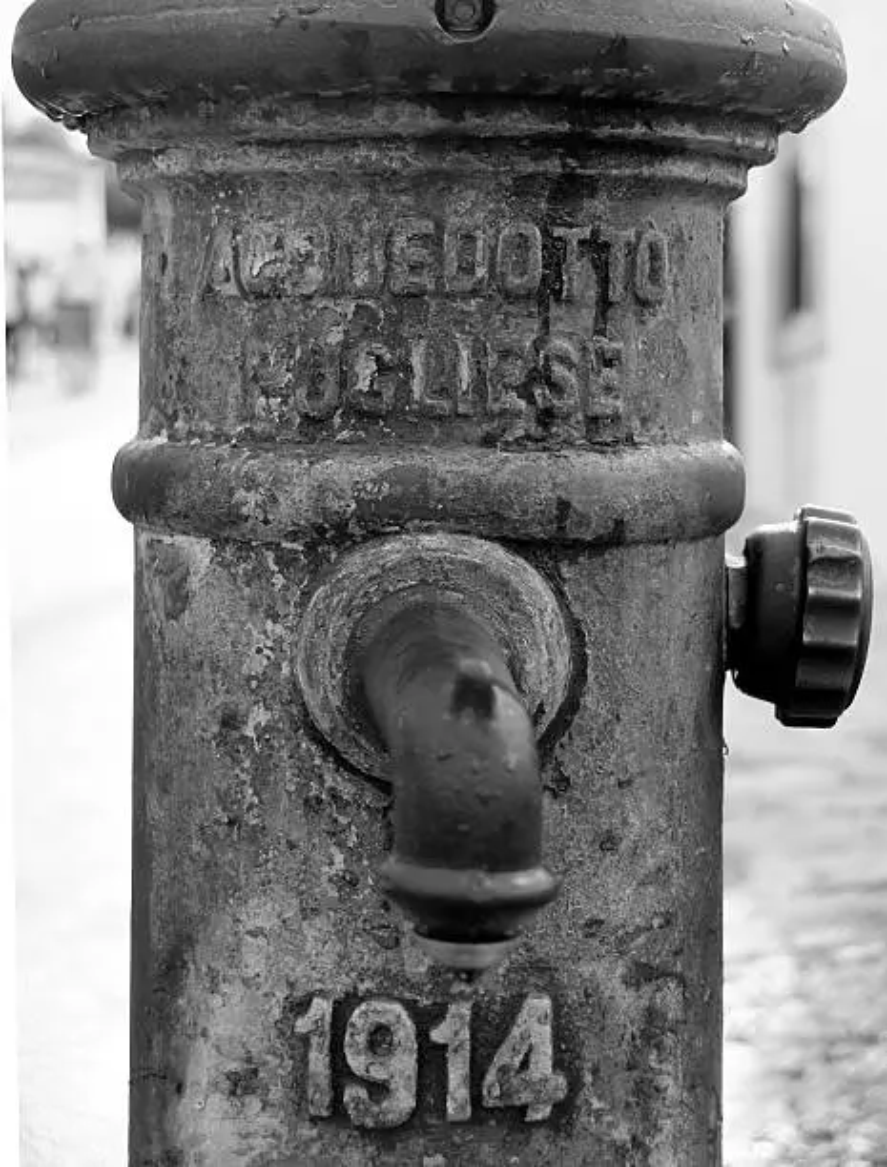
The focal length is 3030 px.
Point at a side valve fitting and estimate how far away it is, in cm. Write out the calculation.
Location: (802, 616)
Opposite edges: (794, 725), (807, 508)
Span in pixels = sqrt((807 - 794)^2 + (725 - 508)^2) = 217 px
Real span ≈ 9.1 cm
Depth = focal length * real span / span in pixels = 3030 * 9.1 / 217 = 127.1 cm
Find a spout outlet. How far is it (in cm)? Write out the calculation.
Location: (454, 780)
Opposite edges: (424, 590), (489, 963)
Span in pixels = sqrt((489 - 424)^2 + (963 - 590)^2) = 379 px
Real span ≈ 13.3 cm
Depth = focal length * real span / span in pixels = 3030 * 13.3 / 379 = 106.3 cm
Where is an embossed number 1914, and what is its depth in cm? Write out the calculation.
Location: (399, 1063)
Opposite edges: (308, 1059), (563, 1076)
Span in pixels = sqrt((563 - 308)^2 + (1076 - 1059)^2) = 256 px
Real span ≈ 10.2 cm
Depth = focal length * real span / span in pixels = 3030 * 10.2 / 256 = 120.7 cm
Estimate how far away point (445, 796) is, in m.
1.057
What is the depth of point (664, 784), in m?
1.231
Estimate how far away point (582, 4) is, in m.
1.128
